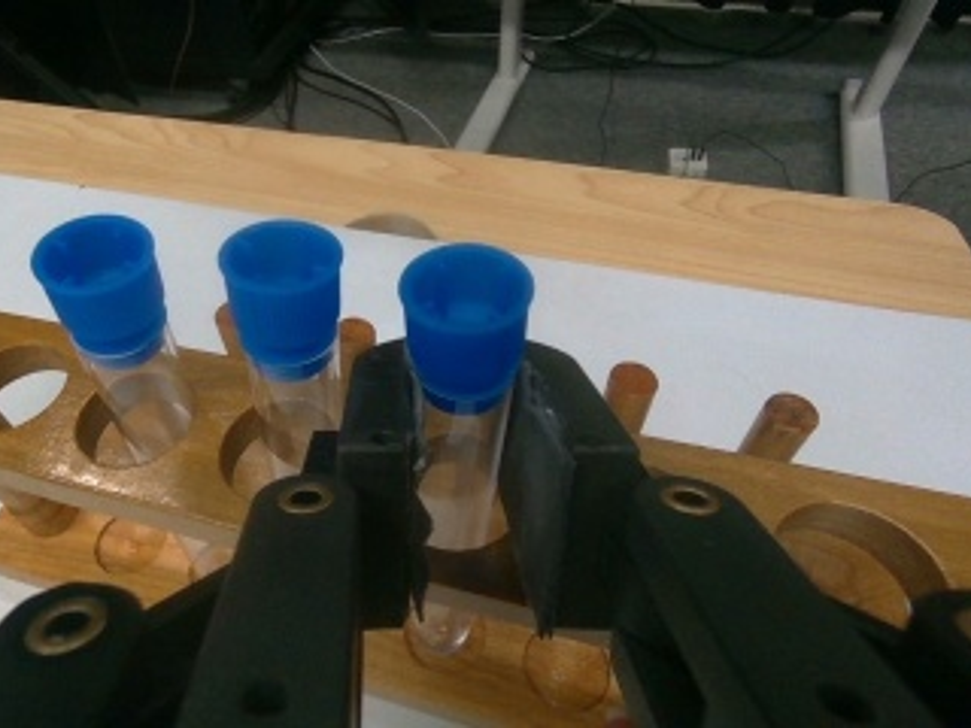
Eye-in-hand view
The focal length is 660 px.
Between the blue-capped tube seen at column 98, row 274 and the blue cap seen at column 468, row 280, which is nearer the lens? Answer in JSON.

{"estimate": "blue cap"}

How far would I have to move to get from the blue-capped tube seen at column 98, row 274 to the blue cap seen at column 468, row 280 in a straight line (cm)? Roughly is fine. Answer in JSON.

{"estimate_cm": 5}

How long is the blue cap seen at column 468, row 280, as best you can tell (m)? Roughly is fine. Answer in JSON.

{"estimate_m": 0.02}

